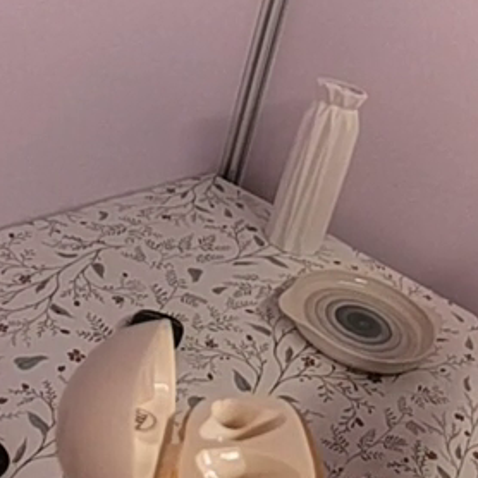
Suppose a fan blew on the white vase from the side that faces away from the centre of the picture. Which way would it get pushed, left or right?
Left.
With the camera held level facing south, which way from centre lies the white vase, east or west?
West.
